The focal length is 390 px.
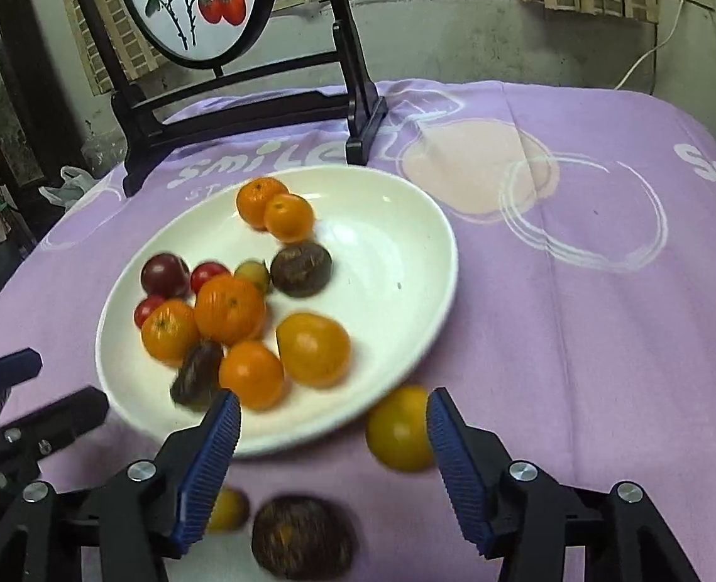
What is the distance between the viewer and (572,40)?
71.9cm

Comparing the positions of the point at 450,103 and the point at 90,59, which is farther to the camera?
the point at 90,59

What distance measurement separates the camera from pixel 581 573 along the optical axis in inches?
4.59

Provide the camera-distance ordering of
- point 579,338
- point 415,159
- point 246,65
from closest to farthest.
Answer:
point 579,338
point 415,159
point 246,65

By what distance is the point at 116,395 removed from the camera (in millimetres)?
193

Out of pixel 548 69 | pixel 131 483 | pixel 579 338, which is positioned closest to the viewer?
pixel 131 483

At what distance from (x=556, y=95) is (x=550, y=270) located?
31.2 cm

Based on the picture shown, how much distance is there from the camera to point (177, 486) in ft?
0.228

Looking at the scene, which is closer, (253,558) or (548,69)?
(253,558)

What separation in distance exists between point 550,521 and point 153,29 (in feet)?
2.006

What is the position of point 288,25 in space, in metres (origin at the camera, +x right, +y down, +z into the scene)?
(-0.179, -0.731, 0.872)

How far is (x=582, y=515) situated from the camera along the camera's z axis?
64mm

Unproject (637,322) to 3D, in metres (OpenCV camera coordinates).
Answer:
(0.172, 0.018, 0.192)

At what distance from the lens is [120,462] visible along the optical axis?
0.195m

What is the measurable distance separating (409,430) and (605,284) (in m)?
0.163

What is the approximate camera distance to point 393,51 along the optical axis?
2.908 ft

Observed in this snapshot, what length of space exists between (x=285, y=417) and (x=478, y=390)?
0.341 ft

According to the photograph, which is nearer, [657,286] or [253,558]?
[253,558]

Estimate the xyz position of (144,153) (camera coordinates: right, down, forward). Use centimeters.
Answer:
(-31.8, -21.0, 49.5)

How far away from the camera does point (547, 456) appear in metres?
0.161

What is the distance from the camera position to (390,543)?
15.0cm

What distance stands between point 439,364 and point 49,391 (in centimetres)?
31.0

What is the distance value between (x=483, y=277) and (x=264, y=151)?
0.320 meters
